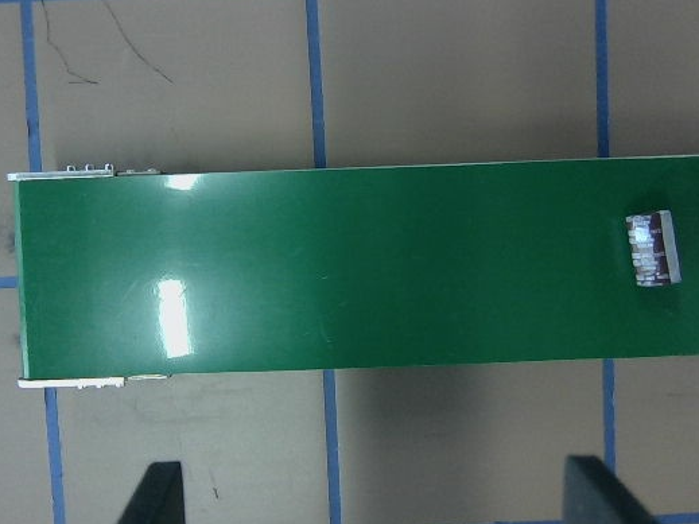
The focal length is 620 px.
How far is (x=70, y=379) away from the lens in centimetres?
46.5

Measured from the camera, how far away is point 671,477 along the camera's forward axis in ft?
1.844

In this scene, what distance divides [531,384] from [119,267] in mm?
357

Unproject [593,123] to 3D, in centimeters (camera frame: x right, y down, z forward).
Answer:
(20.8, -11.9, 53.9)

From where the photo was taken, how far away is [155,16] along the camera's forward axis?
20.34 inches

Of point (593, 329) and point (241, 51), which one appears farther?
point (241, 51)

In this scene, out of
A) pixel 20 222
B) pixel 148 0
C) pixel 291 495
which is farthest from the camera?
pixel 291 495

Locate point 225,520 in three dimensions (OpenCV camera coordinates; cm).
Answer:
(-10.9, 22.7, 54.8)

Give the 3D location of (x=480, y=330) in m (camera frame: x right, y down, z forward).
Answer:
(0.098, 0.052, 0.476)

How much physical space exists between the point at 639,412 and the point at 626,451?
0.036 meters

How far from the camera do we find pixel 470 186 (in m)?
0.470

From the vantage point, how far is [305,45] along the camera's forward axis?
0.524 meters

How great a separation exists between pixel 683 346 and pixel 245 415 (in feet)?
1.161

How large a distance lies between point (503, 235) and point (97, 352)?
31.8 centimetres

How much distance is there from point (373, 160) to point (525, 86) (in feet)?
0.472

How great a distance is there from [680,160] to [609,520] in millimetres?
419

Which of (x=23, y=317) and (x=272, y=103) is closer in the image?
(x=23, y=317)

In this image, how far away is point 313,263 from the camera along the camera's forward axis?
469 mm

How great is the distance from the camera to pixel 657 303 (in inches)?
18.89

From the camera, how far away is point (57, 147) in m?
0.521

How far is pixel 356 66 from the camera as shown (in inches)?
20.73

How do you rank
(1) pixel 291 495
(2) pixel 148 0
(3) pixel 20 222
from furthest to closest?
(1) pixel 291 495 → (2) pixel 148 0 → (3) pixel 20 222
